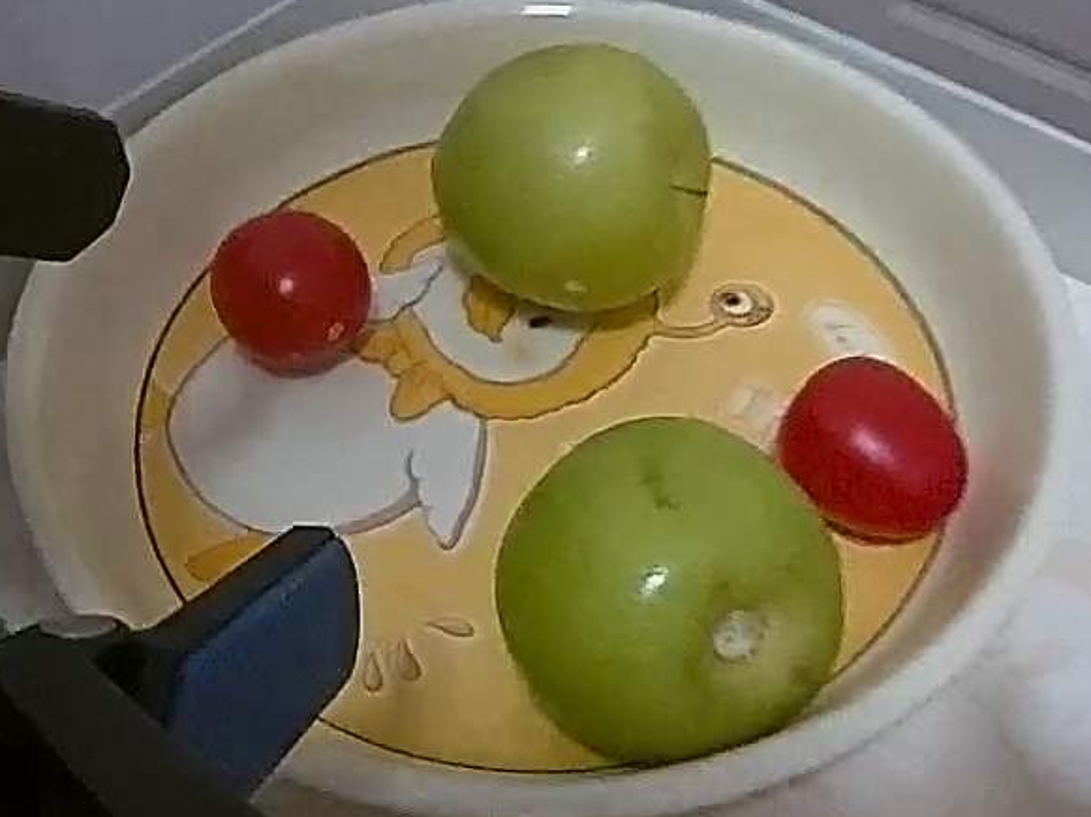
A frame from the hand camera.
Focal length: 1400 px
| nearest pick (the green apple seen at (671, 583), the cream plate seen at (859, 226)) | The green apple |
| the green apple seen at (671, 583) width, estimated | 5.0 cm |
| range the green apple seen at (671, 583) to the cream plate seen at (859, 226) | 13.3 cm |
